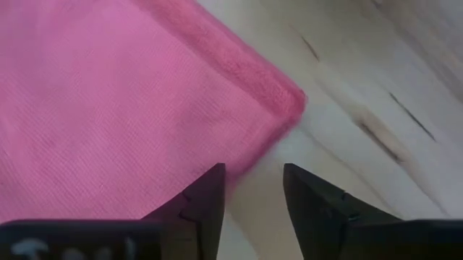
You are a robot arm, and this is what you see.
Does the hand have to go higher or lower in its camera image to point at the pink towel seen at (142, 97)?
Nudge it up.
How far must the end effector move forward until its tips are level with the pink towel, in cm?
3.2 cm in the pointing direction.
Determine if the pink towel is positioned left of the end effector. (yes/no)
Yes.
